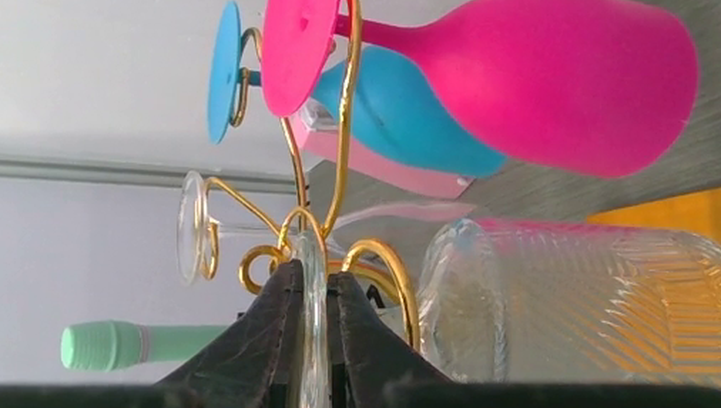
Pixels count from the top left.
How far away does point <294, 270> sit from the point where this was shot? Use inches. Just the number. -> 5.2
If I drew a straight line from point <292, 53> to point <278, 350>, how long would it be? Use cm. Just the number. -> 15.9
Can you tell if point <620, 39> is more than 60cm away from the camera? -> no
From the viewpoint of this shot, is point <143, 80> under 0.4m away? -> no
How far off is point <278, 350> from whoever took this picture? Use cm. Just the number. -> 8.8
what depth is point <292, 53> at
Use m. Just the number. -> 0.226
